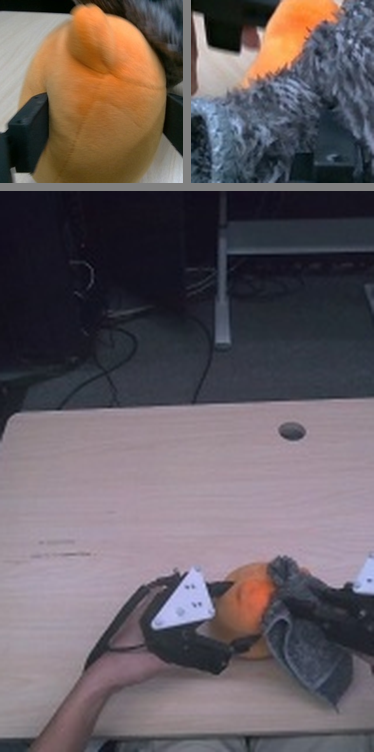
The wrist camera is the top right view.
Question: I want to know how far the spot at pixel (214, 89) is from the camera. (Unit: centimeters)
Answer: 34.4 cm

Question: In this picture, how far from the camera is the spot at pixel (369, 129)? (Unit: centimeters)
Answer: 8.0 cm

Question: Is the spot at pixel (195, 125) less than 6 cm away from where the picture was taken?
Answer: no

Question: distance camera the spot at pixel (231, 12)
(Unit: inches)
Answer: 7.8 in

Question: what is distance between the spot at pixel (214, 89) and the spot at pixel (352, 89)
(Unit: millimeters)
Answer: 268 mm

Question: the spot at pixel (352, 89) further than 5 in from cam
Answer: no

